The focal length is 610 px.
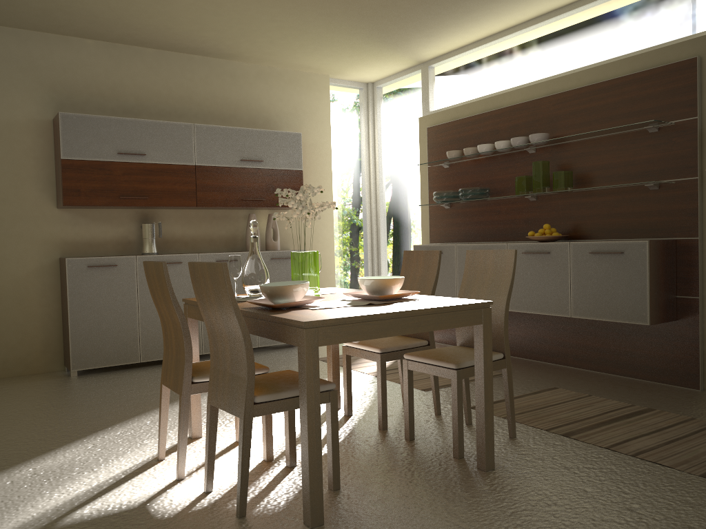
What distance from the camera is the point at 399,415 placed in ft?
12.5

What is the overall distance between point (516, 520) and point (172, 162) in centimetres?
447

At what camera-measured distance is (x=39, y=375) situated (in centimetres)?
531

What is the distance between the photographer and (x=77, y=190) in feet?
17.1

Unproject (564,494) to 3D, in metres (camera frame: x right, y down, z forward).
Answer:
(0.88, 0.96, 2.55)

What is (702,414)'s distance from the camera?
3631mm

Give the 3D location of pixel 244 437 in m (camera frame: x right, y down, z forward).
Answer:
(-0.43, 0.69, 2.43)

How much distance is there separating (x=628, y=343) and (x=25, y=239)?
5026 mm

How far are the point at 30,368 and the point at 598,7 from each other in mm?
5620

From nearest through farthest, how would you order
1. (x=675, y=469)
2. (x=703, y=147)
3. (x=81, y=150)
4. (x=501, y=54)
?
(x=675, y=469)
(x=703, y=147)
(x=81, y=150)
(x=501, y=54)

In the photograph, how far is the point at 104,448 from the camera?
3.31 meters

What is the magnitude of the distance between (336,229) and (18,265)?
10.9ft

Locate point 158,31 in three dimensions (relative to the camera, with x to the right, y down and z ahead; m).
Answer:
(-1.72, -2.06, 5.41)

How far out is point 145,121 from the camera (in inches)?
217

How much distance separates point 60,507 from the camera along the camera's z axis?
257 cm

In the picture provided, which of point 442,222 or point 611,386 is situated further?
point 442,222

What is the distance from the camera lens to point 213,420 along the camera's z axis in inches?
106

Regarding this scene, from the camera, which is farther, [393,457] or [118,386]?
[118,386]

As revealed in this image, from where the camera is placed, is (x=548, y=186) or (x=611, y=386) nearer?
(x=611, y=386)

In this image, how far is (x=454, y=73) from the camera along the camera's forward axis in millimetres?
6229

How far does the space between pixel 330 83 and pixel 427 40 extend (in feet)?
5.17

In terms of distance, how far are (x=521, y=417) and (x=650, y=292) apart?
1291 millimetres

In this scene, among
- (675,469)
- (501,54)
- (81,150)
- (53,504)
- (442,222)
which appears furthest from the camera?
(442,222)
